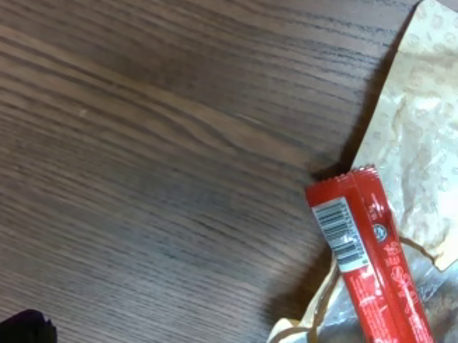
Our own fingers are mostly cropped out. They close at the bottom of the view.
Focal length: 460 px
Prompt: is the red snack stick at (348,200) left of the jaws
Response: no

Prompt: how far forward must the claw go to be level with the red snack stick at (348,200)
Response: That'd be 4.1 inches.

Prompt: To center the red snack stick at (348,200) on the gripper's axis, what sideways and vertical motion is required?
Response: It's 1.1 inches to the right and 1.0 inches down.

